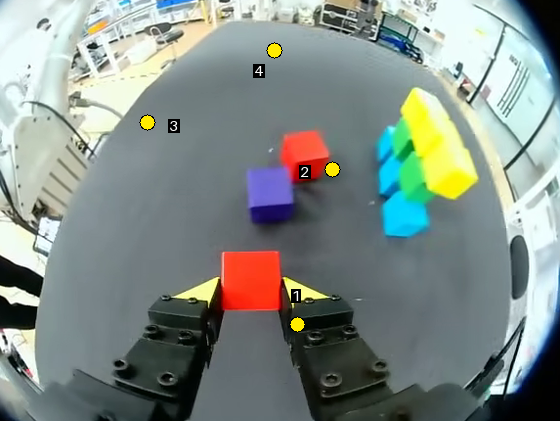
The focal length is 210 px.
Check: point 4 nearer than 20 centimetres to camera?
No
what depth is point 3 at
20.0 centimetres
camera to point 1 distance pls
6.8 centimetres
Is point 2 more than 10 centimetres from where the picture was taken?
Yes
